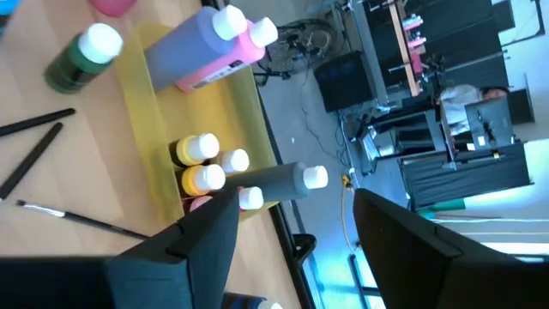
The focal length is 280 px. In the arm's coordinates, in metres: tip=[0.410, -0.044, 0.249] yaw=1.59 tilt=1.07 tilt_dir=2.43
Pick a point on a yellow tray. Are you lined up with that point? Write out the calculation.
Yellow tray: at (172, 114)
Where the gripper would land if it went straight down: (69, 231)
Offset right in the picture ≈ 0.088 m
Offset up in the picture ≈ 0.162 m
Picture right, in the arm's axes = (cos(yaw), sin(yaw)) = (cos(1.59), sin(1.59)) = (-0.019, 1.000)
Picture up, in the arm's axes = (-sin(yaw), cos(yaw)) = (-1.000, -0.019)
Move = offset right · picture right + offset up · picture up = 0.088 · (-0.019, 1.000) + 0.162 · (-1.000, -0.019) = (-0.164, 0.085) m
New position = tip + move = (0.410, -0.044) + (-0.164, 0.085) = (0.246, 0.041) m
Distance to move = √((-0.164)² + 0.085²) = 0.185 m
Lined up (within 0.02 m)? 0.185 ≥ 0.02, so no
